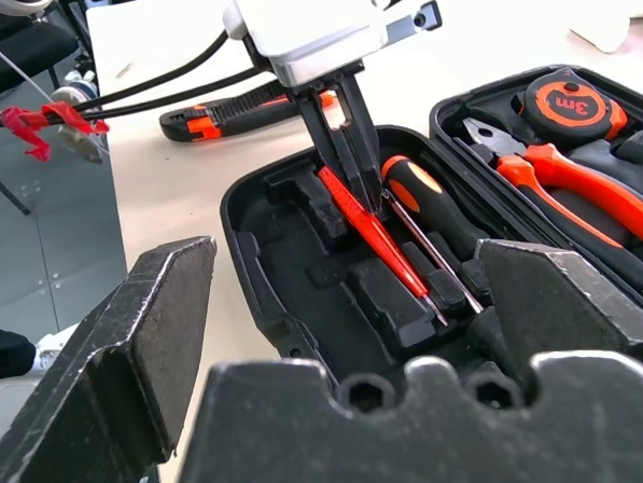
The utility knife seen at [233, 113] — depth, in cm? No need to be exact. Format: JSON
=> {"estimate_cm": 30}
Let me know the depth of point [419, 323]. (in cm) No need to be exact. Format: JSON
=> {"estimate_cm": 19}
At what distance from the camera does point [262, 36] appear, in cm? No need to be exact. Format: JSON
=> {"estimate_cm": 15}
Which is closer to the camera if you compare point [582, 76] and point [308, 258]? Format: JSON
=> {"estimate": "point [308, 258]"}
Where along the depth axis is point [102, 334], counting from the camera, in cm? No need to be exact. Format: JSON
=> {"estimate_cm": 6}
